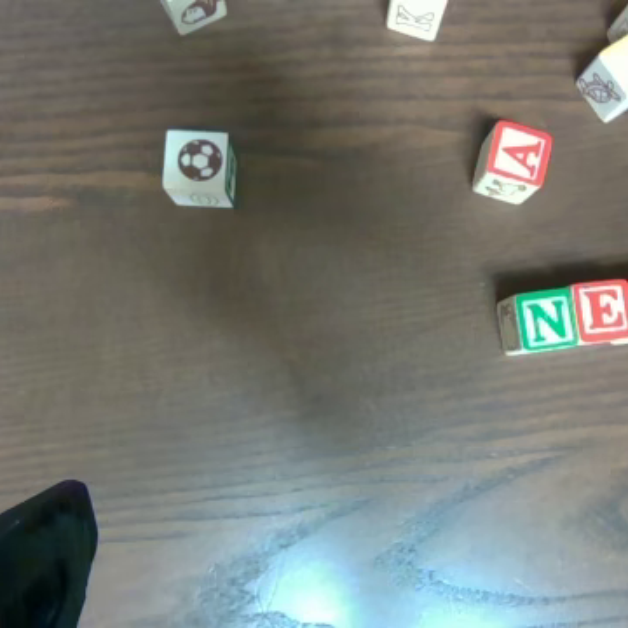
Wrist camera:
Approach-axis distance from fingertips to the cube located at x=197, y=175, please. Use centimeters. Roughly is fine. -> Something like 21 cm.
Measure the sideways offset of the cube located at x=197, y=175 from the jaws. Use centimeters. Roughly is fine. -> Just about 8 cm left.
